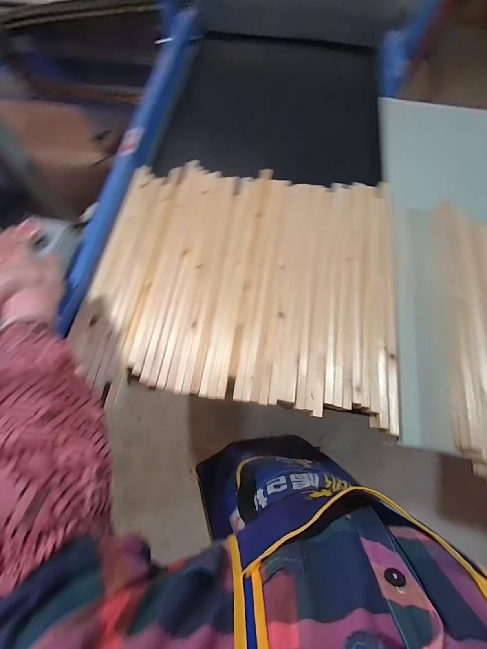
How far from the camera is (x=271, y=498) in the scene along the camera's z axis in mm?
447

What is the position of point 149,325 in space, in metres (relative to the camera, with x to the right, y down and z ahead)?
(-0.174, 0.001, 0.487)

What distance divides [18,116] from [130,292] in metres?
1.83

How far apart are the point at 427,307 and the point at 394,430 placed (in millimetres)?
249

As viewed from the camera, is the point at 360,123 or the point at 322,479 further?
the point at 360,123

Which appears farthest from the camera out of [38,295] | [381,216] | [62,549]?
[381,216]

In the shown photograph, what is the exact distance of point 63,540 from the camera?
194 millimetres

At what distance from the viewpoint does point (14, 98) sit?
145.1 centimetres

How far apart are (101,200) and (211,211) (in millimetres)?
228

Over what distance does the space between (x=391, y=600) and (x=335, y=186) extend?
679 millimetres

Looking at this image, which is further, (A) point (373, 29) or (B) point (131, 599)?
(A) point (373, 29)

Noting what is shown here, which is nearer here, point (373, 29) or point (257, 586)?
point (257, 586)

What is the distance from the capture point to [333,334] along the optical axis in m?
0.49

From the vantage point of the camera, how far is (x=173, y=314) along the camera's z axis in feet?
1.63

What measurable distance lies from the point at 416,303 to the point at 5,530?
0.64 meters

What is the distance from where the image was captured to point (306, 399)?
44.4cm

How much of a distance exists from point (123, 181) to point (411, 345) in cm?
70.7

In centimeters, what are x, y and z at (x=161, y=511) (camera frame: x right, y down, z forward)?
(-36.1, 82.6, 116.1)

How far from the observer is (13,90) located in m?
1.44

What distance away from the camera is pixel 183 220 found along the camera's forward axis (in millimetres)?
571

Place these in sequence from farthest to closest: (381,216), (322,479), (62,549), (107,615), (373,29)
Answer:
(373,29), (381,216), (322,479), (62,549), (107,615)

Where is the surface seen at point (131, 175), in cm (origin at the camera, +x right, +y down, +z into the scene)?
(-26.3, -34.9, 61.6)

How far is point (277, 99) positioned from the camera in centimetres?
97.6
